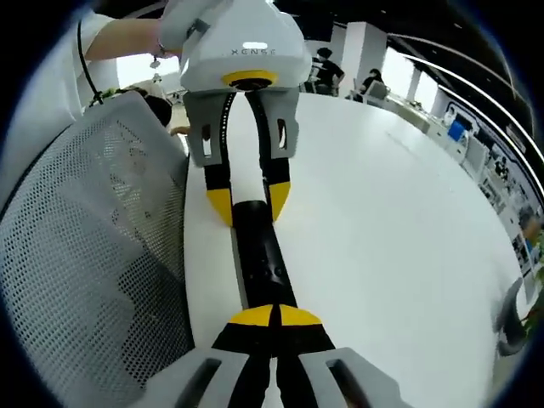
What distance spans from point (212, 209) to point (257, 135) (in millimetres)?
204

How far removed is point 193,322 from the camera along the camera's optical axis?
120 mm

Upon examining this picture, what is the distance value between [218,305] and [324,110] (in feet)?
2.02

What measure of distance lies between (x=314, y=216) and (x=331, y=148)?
0.19 metres

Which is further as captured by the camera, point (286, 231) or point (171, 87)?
point (171, 87)

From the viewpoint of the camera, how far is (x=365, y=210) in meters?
0.22

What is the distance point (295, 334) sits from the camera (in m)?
0.07

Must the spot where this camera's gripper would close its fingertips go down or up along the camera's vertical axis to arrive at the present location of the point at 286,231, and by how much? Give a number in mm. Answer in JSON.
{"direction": "up", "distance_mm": 41}

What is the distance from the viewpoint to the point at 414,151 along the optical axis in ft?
1.36

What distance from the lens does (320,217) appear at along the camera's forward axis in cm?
20.3

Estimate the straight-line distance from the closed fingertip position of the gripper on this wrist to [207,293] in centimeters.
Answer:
6.9

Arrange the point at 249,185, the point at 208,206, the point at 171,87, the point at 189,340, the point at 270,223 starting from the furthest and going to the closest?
the point at 171,87 > the point at 249,185 > the point at 208,206 > the point at 270,223 > the point at 189,340

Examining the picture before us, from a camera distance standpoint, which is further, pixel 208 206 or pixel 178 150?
pixel 178 150

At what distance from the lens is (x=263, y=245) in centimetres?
15.9

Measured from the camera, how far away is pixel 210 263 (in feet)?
0.52

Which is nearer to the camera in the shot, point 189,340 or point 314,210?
point 189,340

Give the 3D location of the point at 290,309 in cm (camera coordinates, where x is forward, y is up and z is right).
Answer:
(9.7, -5.5, 1.0)

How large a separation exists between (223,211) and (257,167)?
0.11 meters

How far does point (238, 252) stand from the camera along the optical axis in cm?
16.8

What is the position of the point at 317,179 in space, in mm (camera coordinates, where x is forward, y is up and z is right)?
(248, 55, 64)

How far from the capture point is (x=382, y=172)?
0.29 m

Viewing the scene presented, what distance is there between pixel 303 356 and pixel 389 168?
37.3 cm

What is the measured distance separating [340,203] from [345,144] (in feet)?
0.64

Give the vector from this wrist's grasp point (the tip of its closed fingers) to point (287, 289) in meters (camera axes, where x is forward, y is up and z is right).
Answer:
(0.009, -0.003, 0.001)

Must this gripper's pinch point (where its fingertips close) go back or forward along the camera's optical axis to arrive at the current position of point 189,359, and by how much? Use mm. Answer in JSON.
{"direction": "back", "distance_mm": 83}

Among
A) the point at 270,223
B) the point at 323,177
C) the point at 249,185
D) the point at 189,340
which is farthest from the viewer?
the point at 323,177

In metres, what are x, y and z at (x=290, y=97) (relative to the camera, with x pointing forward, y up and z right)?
(0.121, 0.098, 0.014)
